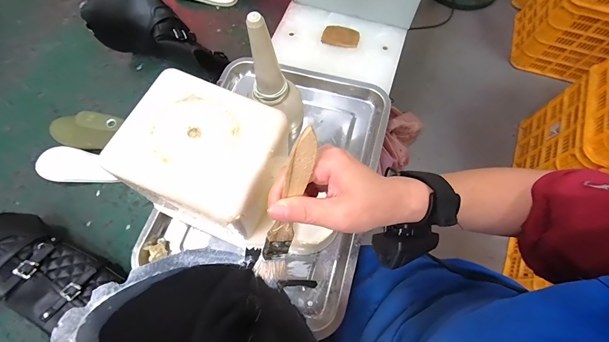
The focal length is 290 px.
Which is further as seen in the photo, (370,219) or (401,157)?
(401,157)

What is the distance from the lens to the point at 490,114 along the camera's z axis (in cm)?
149.4

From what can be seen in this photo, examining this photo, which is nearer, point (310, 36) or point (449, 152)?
point (310, 36)

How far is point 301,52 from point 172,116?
13.18 inches

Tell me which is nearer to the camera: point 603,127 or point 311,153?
point 311,153

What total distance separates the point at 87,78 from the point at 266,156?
0.528 m

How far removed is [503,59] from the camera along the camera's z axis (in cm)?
162.6

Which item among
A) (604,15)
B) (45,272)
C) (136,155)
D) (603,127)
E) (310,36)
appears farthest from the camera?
(604,15)

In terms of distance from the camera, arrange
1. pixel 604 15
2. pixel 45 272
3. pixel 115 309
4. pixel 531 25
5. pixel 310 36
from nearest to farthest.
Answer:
pixel 115 309 < pixel 45 272 < pixel 310 36 < pixel 604 15 < pixel 531 25

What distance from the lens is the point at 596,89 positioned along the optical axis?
105.5cm

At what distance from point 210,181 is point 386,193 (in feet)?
0.522

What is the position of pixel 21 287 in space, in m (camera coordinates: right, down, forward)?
(-0.382, 0.157, 0.394)

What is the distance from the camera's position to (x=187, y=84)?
307mm

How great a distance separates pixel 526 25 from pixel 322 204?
2.027m

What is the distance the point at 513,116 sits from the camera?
4.959 feet

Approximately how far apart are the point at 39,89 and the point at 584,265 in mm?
852

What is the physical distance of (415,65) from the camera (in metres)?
1.584

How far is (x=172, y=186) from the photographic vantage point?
10.56 inches

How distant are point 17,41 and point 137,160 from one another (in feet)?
2.116

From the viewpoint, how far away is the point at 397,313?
0.382m

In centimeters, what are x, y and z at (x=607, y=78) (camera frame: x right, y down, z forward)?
(108.0, -33.0, 104.1)

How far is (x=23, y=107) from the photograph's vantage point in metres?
0.565

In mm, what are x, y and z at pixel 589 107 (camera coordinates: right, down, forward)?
(1015, -227, 1040)
